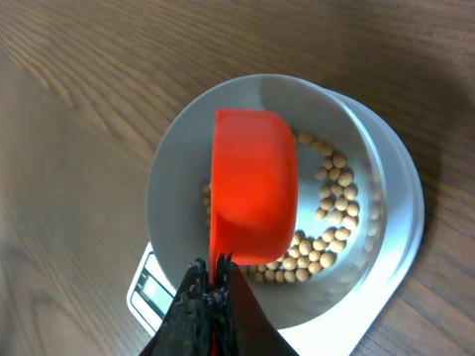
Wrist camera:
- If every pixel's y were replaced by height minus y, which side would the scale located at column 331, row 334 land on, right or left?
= right
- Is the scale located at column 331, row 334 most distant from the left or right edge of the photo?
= left
